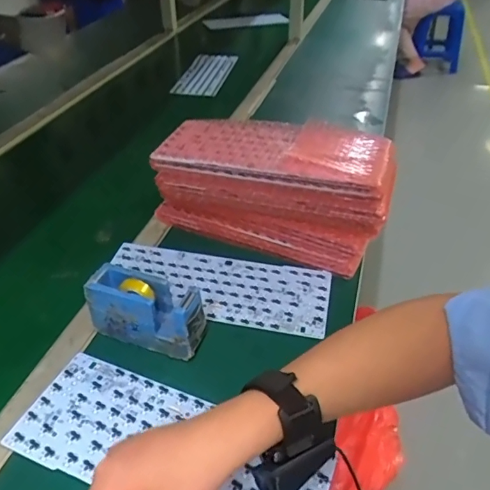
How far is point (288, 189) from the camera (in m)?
0.635
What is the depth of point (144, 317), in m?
0.534
